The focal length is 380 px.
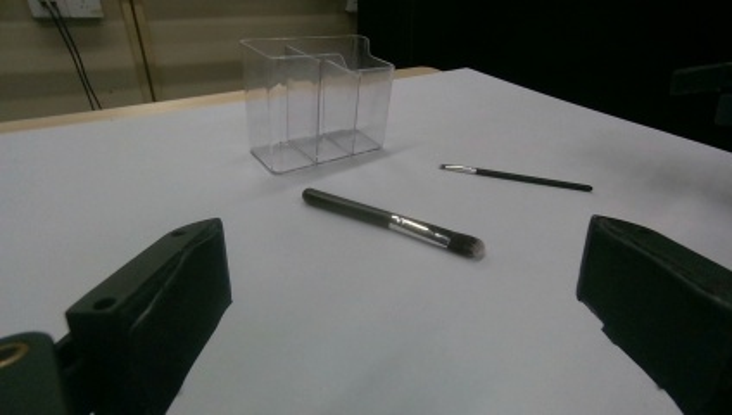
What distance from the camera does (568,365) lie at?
0.664 feet

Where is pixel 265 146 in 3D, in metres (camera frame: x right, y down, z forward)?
(-0.088, -0.053, 0.325)

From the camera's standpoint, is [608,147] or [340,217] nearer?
[340,217]

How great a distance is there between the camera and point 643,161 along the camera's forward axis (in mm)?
436

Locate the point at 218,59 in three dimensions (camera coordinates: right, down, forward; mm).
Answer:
(-583, -582, 1467)

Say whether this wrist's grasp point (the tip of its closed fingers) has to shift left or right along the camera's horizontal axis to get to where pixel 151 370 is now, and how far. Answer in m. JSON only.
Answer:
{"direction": "left", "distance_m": 0.045}

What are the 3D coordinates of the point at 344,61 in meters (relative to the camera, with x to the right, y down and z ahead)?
(-0.022, -0.144, 0.368)

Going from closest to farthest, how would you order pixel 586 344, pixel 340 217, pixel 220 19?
pixel 586 344
pixel 340 217
pixel 220 19

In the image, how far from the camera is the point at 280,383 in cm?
17.8

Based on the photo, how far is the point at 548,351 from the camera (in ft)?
0.684

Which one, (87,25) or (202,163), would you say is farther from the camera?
(87,25)

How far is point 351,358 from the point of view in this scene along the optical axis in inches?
7.57

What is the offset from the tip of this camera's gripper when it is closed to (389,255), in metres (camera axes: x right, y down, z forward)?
(0.006, 0.025, 0.148)

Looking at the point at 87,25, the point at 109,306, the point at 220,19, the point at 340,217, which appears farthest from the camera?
the point at 220,19

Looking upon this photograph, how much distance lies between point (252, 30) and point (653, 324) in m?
1.687

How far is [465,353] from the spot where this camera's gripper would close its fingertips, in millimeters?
122

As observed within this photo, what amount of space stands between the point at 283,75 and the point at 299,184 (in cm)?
8.9

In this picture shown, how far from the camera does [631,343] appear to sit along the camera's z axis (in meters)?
0.073

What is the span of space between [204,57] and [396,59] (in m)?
0.751

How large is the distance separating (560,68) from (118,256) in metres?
1.148

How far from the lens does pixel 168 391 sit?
6.6 cm

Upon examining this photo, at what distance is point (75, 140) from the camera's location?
1.136ft

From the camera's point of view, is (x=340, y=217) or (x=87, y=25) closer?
(x=340, y=217)

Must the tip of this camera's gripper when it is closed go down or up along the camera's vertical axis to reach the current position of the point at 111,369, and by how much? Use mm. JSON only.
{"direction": "down", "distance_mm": 17}

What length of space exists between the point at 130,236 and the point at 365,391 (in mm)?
186

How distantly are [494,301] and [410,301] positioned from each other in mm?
55

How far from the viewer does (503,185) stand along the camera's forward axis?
1.174ft
